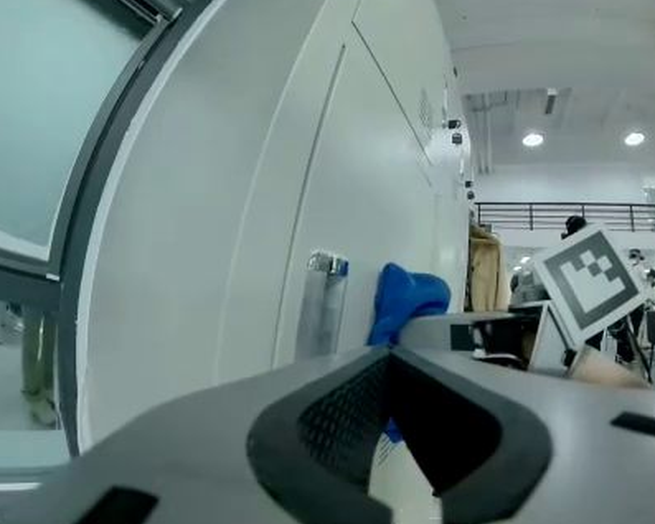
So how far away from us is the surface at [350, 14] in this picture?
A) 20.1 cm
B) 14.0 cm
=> B)
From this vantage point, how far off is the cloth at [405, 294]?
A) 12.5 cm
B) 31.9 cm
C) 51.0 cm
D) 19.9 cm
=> D)
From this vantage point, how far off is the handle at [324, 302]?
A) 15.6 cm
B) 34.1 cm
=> A)
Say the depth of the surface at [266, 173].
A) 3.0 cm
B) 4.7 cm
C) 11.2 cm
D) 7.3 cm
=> C)
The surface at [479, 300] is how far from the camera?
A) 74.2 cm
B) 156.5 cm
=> B)
